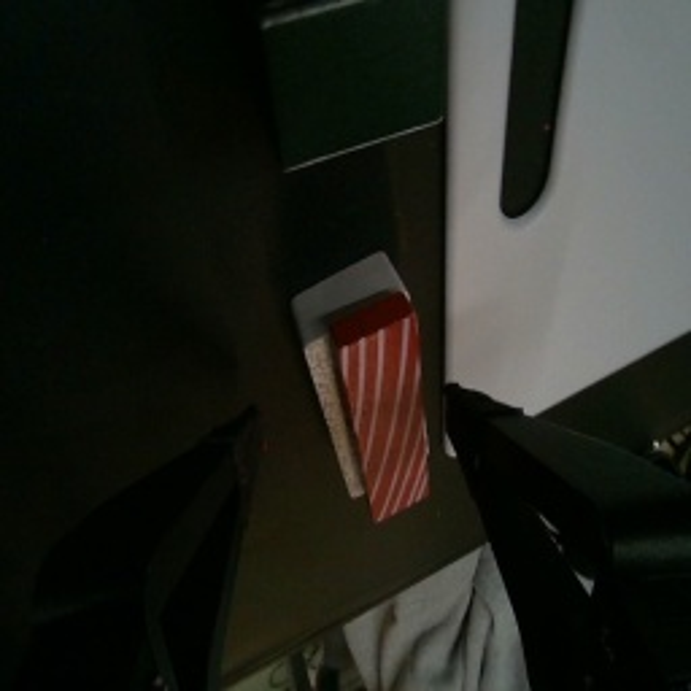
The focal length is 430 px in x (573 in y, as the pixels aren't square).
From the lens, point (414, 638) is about 48.8 cm away.
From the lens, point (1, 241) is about 11.4 cm away.
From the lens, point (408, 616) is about 48.6 cm away.
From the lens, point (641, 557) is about 7.1 cm away.
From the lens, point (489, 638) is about 47.8 cm away.
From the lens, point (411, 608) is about 48.4 cm away.
